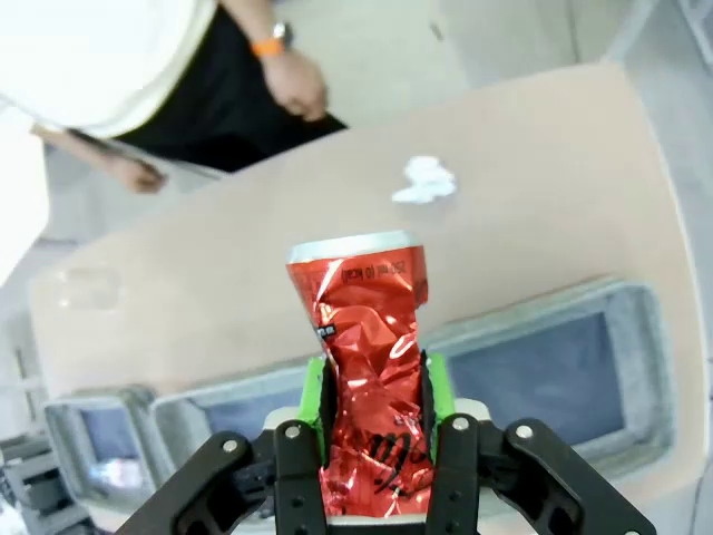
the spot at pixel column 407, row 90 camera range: 137.5 cm.
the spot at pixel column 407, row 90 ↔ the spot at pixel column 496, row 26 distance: 45.1 cm.
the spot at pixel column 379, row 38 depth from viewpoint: 139.7 cm.
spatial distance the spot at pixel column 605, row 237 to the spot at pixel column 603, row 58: 73.8 cm.
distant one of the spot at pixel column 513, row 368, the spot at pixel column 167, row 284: The spot at pixel column 167, row 284.
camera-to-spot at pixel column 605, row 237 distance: 42.5 cm.
